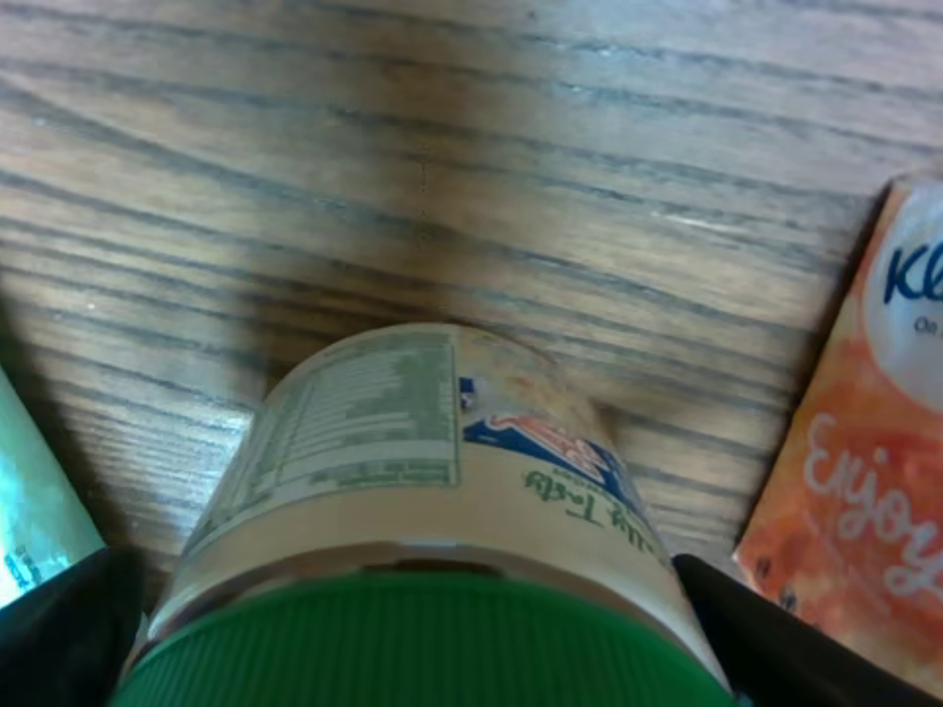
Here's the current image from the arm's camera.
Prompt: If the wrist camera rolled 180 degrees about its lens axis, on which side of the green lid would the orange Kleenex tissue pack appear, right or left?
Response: Left.

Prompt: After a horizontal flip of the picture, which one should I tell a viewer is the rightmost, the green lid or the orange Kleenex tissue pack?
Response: The green lid.

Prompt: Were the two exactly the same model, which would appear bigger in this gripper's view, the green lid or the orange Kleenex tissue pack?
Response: The green lid.

